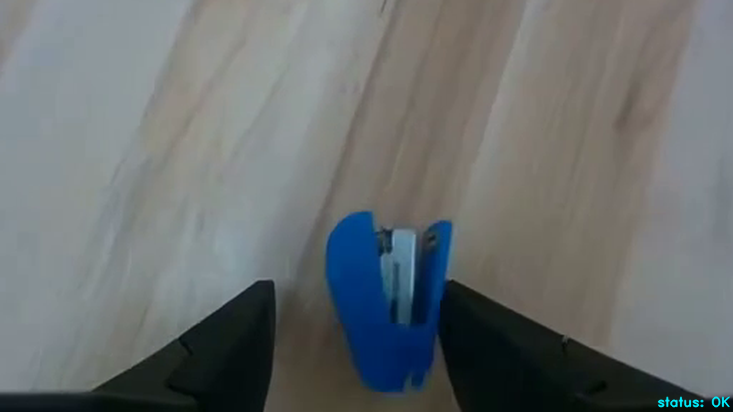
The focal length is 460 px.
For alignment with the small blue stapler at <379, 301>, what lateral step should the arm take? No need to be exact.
Right: 3 mm

